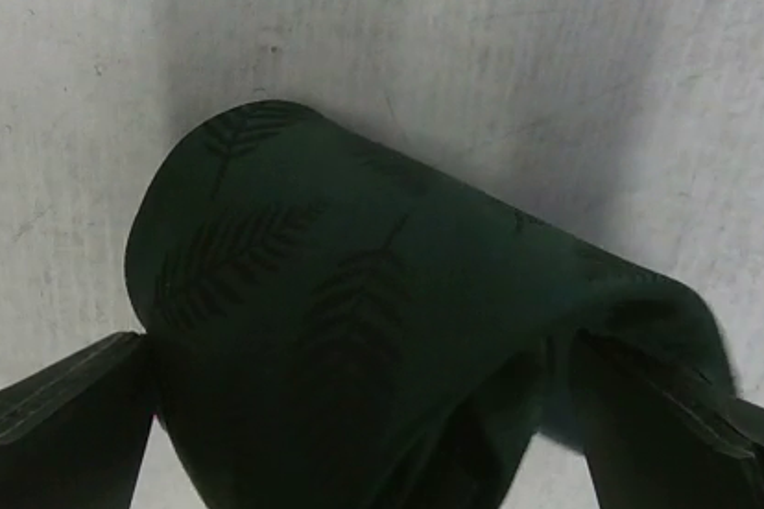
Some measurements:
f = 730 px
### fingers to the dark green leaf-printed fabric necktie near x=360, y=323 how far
45mm

